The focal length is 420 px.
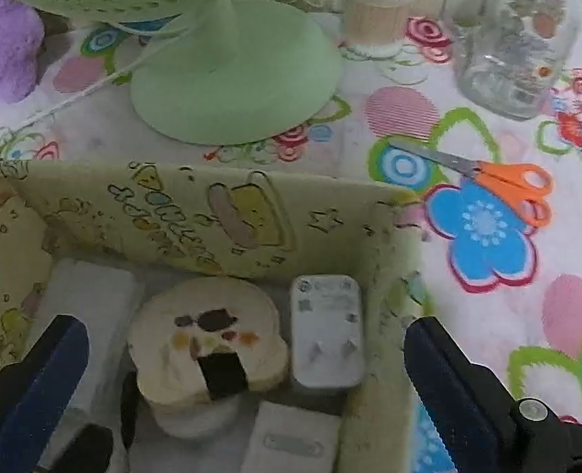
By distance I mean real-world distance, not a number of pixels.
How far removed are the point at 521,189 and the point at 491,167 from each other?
27 mm

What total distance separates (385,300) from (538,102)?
23.3 cm

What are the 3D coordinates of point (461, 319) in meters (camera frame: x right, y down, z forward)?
(0.099, 0.049, 0.227)

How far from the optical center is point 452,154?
28.2 cm

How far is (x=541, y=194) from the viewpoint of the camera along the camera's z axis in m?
0.264

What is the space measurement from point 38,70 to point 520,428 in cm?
46.0

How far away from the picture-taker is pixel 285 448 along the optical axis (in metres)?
0.169

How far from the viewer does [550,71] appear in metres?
0.244

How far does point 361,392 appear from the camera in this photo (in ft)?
0.512

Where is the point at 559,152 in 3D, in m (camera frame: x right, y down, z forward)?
(0.216, -0.061, 0.282)

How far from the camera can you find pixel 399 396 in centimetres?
12.1

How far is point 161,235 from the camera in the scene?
0.191m

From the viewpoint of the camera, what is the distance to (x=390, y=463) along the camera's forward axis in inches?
4.37

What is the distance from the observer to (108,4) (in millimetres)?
165

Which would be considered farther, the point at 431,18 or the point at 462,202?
the point at 431,18

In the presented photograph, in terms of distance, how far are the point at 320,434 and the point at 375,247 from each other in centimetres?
8.5

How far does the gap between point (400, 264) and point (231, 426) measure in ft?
0.396

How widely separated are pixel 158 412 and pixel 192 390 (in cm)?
2.4

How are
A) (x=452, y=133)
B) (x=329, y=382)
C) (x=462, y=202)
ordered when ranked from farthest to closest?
(x=452, y=133)
(x=462, y=202)
(x=329, y=382)

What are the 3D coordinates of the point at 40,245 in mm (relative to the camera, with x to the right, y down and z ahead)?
(-134, 7, 200)

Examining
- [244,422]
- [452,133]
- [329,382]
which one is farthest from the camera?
[452,133]

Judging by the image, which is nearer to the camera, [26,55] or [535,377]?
[535,377]
